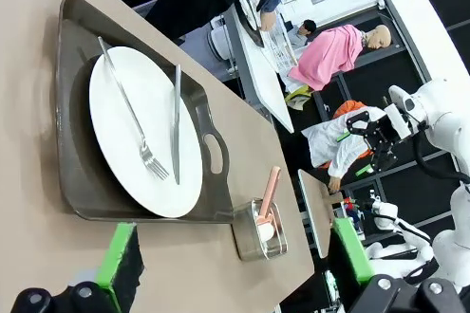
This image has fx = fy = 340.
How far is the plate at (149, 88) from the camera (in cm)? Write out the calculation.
Actual size ≈ 24.7 cm
Opposite edges: (110, 50), (181, 215)
Apparent size = √((181 - 110)² + (215 - 50)²) = 180 px
Distance = focal length × actual size / apparent size = 340 × 24.7 / 180 = 46.7 cm
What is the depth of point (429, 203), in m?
3.983
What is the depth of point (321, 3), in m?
4.198
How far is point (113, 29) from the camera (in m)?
0.458
